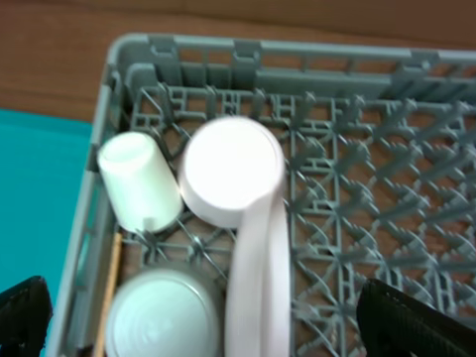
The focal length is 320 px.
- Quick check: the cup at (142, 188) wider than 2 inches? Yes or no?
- yes
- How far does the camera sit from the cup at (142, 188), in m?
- Somewhere near 0.303 metres.
